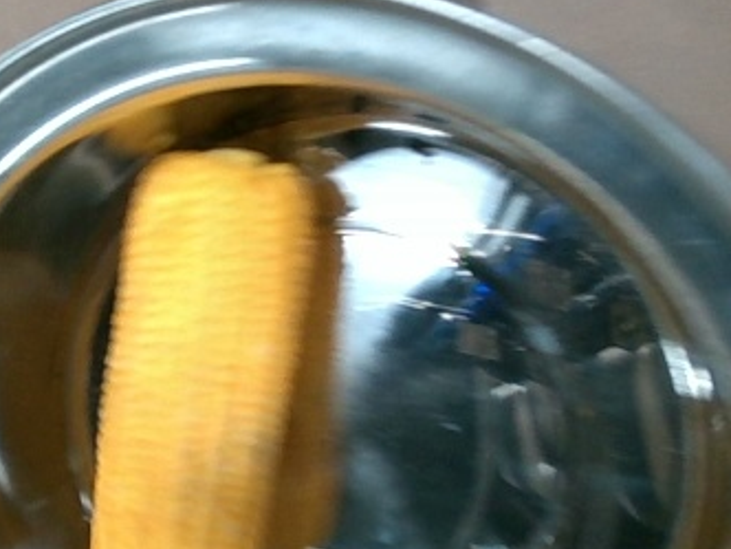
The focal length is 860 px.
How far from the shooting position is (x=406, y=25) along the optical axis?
0.581 ft

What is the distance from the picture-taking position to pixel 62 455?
257 millimetres

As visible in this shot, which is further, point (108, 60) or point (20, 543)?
point (20, 543)

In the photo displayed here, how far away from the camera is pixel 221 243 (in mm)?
213

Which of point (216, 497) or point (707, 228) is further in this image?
point (216, 497)

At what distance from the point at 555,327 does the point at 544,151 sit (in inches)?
3.95

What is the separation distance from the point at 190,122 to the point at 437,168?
79 mm

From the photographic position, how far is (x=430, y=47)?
0.580 ft

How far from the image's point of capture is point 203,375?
0.215 metres

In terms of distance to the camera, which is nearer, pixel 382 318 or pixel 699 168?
pixel 699 168

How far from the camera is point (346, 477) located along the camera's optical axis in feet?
0.911

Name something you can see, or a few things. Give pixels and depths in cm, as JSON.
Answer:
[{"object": "corn", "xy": [197, 453], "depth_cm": 21.7}, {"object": "pot", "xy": [626, 164], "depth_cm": 16.9}]

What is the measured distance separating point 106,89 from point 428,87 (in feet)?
0.242

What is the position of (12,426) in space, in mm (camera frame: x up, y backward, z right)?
(-45, -241, -103)

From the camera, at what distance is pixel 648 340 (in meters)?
0.258

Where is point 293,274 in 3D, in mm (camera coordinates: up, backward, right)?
(0, -220, -19)

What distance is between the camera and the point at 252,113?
0.246 m

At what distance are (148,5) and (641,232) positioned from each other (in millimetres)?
116
